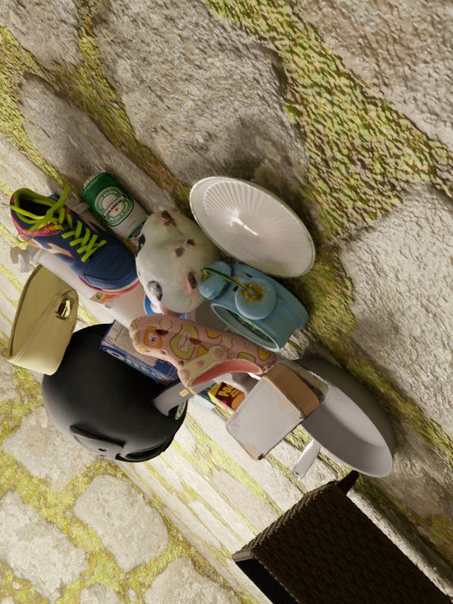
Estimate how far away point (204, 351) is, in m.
0.966
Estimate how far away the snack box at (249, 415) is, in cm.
121.4
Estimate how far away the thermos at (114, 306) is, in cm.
125.8
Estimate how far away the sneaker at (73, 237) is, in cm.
109.5
